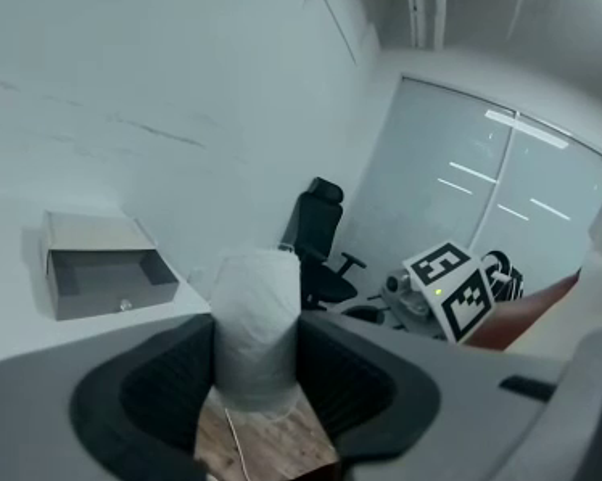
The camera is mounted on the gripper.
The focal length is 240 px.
greater camera distance (pixel (266, 205), pixel (53, 172)): Pixel (266, 205)
pixel (435, 24) distance from lens: 53.0 inches
pixel (322, 61) distance from lens: 46.7 inches
depth gap pixel (380, 185) vs pixel (115, 24): 66.7 inches
real distance pixel (435, 24) to pixel (53, 172): 96.3 inches
pixel (208, 34) distance to camera: 22.4 inches
